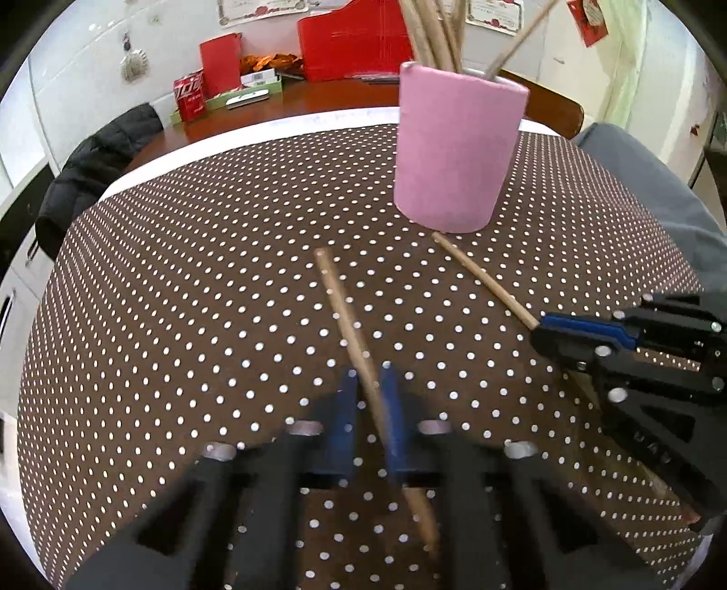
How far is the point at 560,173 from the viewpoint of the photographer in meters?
0.26

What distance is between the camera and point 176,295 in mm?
154

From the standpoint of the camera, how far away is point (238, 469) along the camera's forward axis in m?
0.06

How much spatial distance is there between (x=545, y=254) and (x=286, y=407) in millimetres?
198

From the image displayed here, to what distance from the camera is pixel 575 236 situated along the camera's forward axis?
194mm

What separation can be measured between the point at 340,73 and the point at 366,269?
71.3 centimetres

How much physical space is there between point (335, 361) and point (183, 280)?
12.1 cm

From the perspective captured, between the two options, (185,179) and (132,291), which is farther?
(185,179)

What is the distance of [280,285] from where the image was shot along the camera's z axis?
0.16 meters

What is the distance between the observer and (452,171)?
5.83 inches

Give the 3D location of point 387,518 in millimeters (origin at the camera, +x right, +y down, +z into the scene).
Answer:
(9, 90, 91)

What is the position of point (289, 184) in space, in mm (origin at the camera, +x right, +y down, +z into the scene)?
(-66, -104, 221)

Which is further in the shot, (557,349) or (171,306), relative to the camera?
(171,306)

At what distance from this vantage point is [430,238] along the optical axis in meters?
0.18

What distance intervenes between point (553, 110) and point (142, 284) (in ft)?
2.94

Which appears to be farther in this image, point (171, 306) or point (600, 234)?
point (600, 234)

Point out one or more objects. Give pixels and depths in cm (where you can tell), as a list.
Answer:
- pink cup (454,154): 13.8 cm
- brown dotted tablecloth (191,290): 15.6 cm
- black jacket (105,159)

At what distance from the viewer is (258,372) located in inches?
5.04
